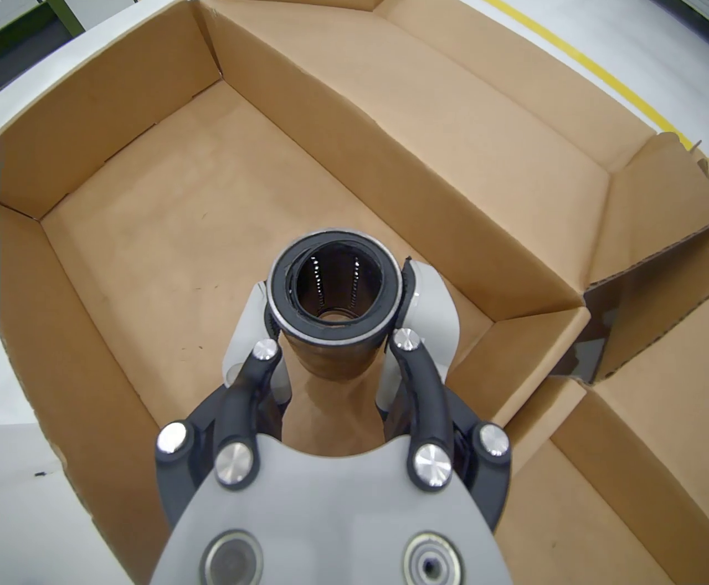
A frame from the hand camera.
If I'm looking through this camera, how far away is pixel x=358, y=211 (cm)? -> That's 19.3 centimetres.
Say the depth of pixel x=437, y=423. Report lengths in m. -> Estimated at 0.064 metres.
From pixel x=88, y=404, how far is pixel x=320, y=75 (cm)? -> Just about 22.2 centimetres.
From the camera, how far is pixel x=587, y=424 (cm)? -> It's roughly 11.3 centimetres from the lens.
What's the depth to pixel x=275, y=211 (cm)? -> 19.7 centimetres, roughly.
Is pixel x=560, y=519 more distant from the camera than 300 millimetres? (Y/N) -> N.
